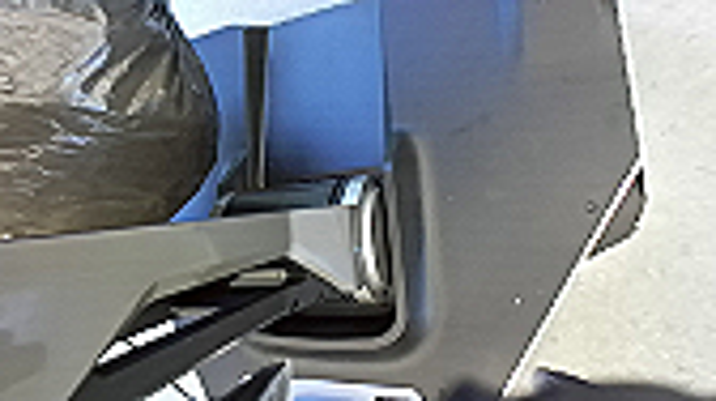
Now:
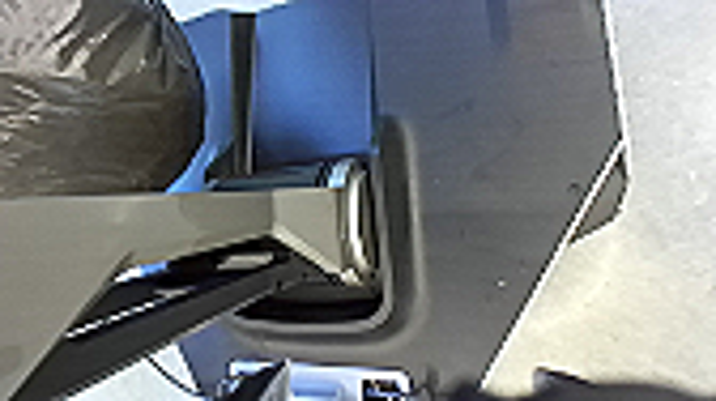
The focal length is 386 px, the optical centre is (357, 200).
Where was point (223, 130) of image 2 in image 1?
[236, 144]
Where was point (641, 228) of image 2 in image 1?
[661, 242]
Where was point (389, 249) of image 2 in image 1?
[402, 266]
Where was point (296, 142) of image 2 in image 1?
[312, 156]
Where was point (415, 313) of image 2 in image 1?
[433, 330]
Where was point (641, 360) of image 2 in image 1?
[660, 374]
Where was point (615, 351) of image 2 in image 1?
[634, 365]
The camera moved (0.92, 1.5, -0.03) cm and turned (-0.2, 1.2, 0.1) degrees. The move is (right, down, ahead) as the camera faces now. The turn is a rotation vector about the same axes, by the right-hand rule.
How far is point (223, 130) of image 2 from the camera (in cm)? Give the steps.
In image 1: (236, 144)
Lens distortion: small
With the camera's turn undone = (236, 144) rotated by (0.2, -1.2, -0.1) degrees = (227, 142)
Parallax in y = 142 − 130 = 12 px
Pixels from centre = 142 − 200 = -58 px
Depth = (focal length × move down − pixels from centre × move ahead) ÷ parallax = (386 × 1.5 − (-58) × (-0.03)) ÷ 12 = (579 − 1.74) ÷ 12 = 577.26 ÷ 12 = 48.1 cm
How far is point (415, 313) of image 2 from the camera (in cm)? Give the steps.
In image 1: (433, 330)
Lens distortion: small
With the camera's turn undone = (433, 330) rotated by (0.2, -1.2, -0.1) degrees = (425, 328)
Parallax in y = 328 − 313 = 15 px
Pixels from centre = 328 − 200 = 128 px
Depth = (focal length × move down − pixels from centre × move ahead) ÷ parallax = (386 × 1.5 − 128 × (-0.03)) ÷ 15 = (579 − (-3.84)) ÷ 15 = 582.84 ÷ 15 = 38.9 cm
